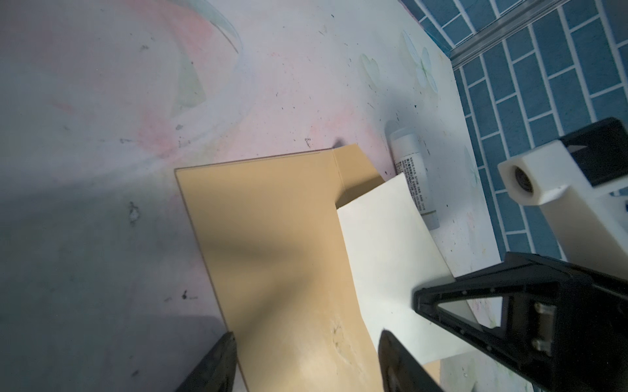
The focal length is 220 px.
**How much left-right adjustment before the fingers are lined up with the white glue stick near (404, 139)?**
Right: 3.9 inches

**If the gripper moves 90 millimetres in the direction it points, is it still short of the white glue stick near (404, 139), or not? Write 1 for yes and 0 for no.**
1

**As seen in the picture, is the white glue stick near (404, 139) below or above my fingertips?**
Above

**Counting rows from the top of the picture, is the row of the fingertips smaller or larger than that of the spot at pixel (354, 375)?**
Smaller

